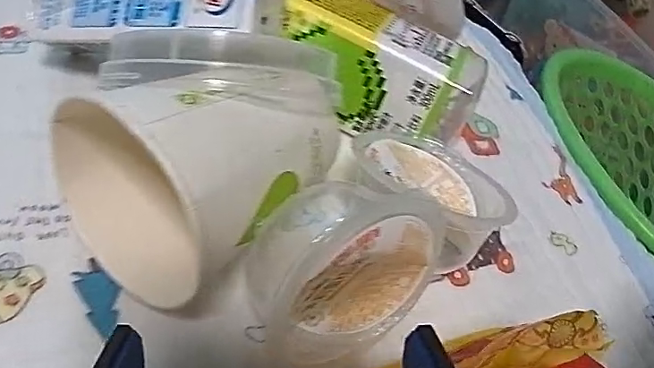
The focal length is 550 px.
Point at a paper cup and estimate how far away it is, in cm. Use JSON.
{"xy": [169, 172], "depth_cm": 13.9}
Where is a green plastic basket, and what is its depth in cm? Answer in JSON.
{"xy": [646, 151], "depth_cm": 45.7}
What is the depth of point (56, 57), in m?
0.248
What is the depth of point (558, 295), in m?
0.230
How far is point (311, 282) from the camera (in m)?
0.146
